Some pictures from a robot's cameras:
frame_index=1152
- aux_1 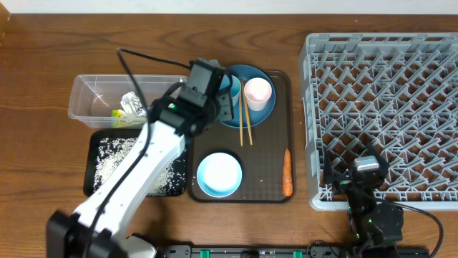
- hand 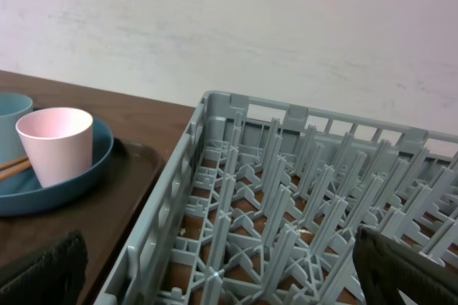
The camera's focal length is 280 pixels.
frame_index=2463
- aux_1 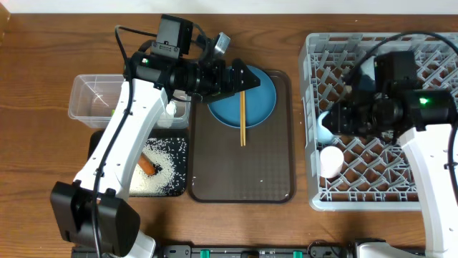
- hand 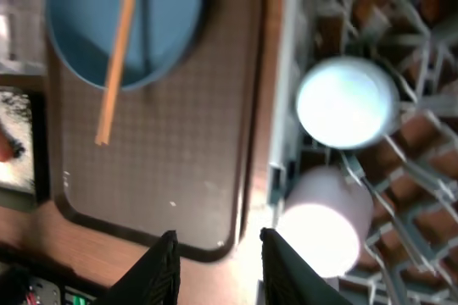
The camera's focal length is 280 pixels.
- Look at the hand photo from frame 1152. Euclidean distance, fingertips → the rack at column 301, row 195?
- 12.5in
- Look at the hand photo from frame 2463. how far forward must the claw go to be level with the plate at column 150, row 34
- 11.2in
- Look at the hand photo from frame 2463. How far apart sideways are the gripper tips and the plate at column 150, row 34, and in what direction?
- left: 3.1in
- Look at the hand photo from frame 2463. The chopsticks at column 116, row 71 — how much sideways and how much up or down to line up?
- left: 4.2in, then up: 1.1in
